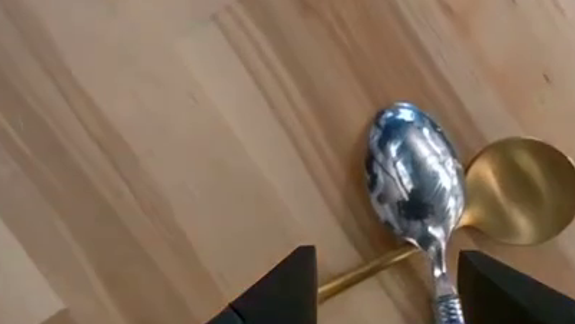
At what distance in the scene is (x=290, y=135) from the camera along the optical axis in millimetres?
174

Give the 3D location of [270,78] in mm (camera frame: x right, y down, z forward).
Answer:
(-5, -31, 175)

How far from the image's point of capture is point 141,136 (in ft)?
0.589

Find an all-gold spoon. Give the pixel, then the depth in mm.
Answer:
[518, 194], 158 mm

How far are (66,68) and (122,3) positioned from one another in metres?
0.031

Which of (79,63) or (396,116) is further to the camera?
(79,63)

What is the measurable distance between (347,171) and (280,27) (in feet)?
0.191

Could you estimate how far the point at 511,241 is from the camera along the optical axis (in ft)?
0.524

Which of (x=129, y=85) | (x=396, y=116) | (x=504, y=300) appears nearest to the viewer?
(x=504, y=300)

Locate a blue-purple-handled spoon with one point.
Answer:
(415, 187)

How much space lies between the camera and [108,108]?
0.181 meters

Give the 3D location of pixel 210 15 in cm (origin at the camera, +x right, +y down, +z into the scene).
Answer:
(-2.7, -5.3, 17.8)

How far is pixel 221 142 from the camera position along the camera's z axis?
0.579 feet

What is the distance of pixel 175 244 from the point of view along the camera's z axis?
17.7 cm

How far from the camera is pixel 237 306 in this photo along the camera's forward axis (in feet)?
0.242

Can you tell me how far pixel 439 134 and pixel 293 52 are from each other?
0.061 m

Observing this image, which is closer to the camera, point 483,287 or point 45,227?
point 483,287

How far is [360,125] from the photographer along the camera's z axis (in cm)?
17.1

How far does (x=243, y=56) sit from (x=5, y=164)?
9.5 cm
